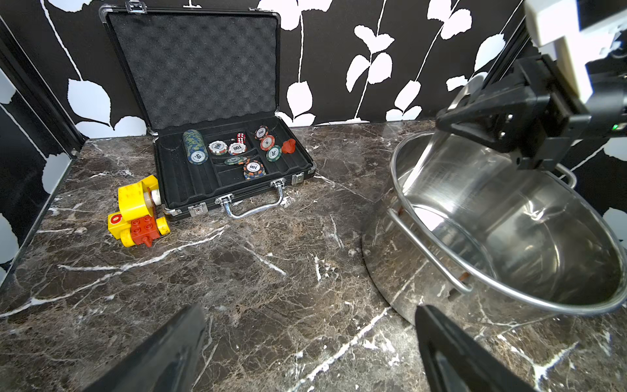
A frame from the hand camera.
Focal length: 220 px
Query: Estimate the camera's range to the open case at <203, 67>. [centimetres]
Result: Roughly 44.3 cm from the viewpoint.
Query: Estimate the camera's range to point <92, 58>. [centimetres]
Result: Roughly 41.7 cm from the viewpoint.
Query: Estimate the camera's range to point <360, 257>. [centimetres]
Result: Roughly 38.5 cm from the viewpoint.
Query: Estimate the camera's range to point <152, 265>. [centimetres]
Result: Roughly 33.2 cm from the viewpoint.
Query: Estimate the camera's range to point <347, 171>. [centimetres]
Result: Roughly 52.9 cm from the viewpoint.
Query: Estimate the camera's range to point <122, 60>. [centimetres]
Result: Roughly 37.2 cm from the viewpoint.
